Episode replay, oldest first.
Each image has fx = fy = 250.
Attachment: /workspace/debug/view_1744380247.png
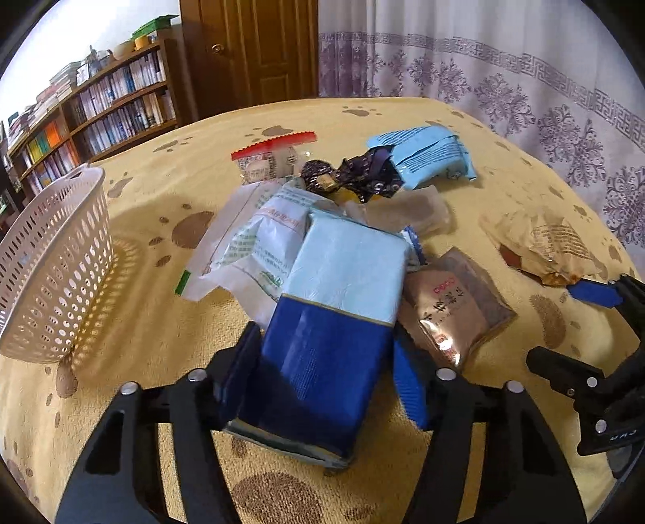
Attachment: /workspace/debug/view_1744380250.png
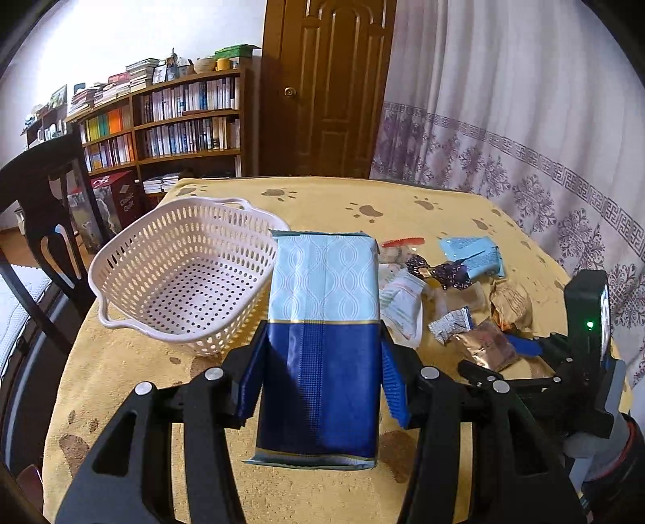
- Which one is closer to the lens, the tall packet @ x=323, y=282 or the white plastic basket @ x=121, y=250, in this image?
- The tall packet sits closer.
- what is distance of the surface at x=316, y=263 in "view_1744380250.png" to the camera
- Depth: 11.9cm.
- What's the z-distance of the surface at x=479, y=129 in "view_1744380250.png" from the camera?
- Maybe 70.5cm.
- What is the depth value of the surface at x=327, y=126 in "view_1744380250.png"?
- The depth is 149.9cm.
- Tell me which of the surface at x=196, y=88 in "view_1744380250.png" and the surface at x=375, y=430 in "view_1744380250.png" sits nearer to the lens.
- The closer one is the surface at x=375, y=430 in "view_1744380250.png".
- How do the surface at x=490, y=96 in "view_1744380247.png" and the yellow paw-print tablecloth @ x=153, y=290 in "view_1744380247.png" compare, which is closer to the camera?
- The yellow paw-print tablecloth @ x=153, y=290 in "view_1744380247.png", I think.
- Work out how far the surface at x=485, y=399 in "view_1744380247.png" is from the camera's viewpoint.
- The surface at x=485, y=399 in "view_1744380247.png" sits about 6.1cm away.
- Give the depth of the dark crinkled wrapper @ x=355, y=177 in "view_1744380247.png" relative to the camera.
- I'd estimate 14.0cm.
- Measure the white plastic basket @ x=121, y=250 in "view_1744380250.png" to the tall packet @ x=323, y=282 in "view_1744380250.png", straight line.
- Around 21.1cm.
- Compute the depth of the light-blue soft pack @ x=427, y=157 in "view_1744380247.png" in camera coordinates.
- Close to 19.2cm.
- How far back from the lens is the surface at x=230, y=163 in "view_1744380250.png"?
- Around 152.2cm.
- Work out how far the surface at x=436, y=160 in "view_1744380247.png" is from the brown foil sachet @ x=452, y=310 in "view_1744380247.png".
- 14.2cm or so.
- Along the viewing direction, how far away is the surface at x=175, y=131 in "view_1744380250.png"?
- About 126.6cm.
